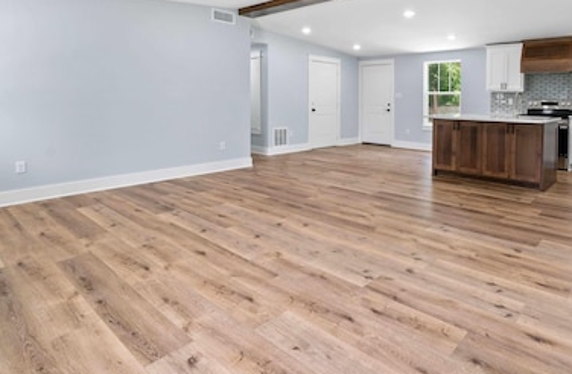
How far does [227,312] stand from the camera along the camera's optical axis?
2191mm

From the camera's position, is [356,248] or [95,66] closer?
[356,248]

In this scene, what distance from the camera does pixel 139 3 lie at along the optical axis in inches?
201

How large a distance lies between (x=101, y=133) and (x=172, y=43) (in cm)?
149

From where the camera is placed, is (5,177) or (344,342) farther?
(5,177)

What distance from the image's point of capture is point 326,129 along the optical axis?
862cm

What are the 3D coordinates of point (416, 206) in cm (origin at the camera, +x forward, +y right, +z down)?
(388, 140, 20)

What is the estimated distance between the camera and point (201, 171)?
19.7 ft

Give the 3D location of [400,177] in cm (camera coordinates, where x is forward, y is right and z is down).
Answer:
(533, 170, -15)

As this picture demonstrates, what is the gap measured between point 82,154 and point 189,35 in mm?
2057

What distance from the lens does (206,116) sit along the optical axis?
591 cm

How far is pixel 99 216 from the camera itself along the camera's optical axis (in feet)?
13.5

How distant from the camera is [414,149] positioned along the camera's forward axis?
8140 mm

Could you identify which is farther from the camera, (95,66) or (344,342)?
(95,66)

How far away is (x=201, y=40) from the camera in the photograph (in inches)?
221

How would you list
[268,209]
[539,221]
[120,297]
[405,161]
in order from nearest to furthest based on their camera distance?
[120,297], [539,221], [268,209], [405,161]

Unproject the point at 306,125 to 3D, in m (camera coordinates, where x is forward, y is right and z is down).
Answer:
(8.21, 0.51, -1.37)

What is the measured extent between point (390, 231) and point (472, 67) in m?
5.53

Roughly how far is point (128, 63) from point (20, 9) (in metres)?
1.11

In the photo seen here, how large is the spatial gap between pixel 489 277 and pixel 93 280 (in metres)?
2.46

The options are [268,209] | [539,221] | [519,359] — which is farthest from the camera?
[268,209]

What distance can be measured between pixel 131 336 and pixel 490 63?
22.6 feet

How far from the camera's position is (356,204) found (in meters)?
4.06
